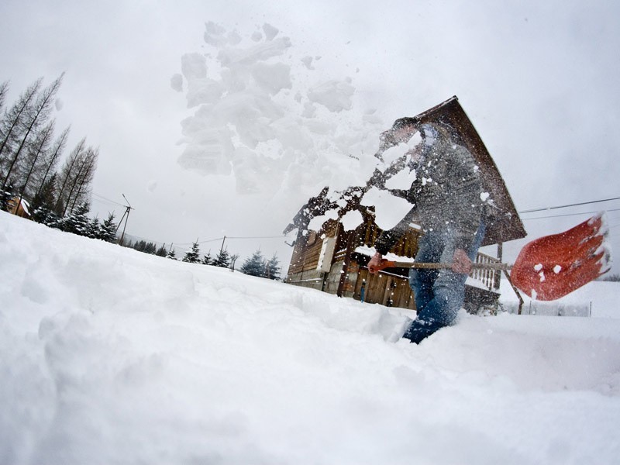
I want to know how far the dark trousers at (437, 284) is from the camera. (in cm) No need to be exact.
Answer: 174 centimeters
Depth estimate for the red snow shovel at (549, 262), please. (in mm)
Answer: 1639 millimeters
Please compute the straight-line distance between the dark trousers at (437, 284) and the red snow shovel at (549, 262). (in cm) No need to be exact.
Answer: 55 centimeters
